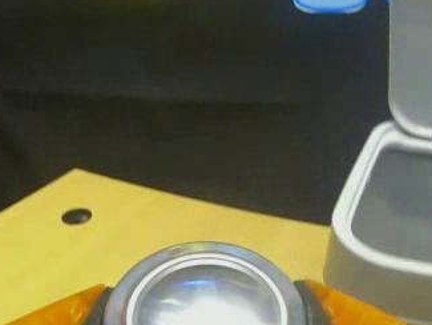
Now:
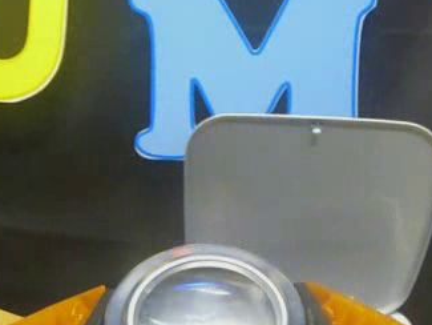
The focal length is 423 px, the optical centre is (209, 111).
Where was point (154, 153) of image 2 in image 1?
[314, 6]
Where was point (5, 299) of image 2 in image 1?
[163, 176]
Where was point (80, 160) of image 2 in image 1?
[241, 21]
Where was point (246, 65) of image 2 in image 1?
out of view
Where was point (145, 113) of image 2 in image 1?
out of view
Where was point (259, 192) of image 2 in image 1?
out of view
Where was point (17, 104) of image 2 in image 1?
out of view
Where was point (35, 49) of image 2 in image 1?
out of view
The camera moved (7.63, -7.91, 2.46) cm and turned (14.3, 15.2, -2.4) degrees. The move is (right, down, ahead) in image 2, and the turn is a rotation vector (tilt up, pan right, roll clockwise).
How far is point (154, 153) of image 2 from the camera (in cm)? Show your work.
Match in image 1: (314, 6)
Lens distortion: too large to triangulate
Estimated depth ≈ 59.3 cm
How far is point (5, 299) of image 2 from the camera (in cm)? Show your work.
Match in image 1: (163, 176)
Lens distortion: too large to triangulate
Estimated depth ≈ 66.2 cm
